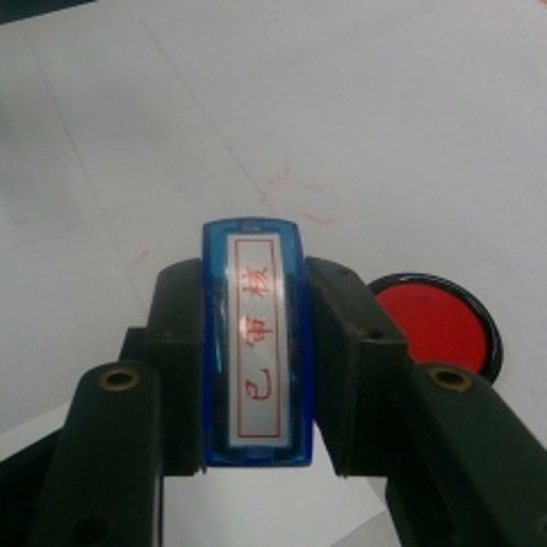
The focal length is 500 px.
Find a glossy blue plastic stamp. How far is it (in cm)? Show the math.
Position in the image: (258, 397)
Opposite edges: (256, 219), (259, 465)
Span in pixels = √((259 - 256)² + (465 - 219)²) = 246 px
Real span ≈ 4.4 cm
Depth = focal length × real span / span in pixels = 500 × 4.4 / 246 = 8.9 cm
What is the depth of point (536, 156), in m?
0.305
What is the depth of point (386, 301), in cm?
23.9
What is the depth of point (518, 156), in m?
0.306
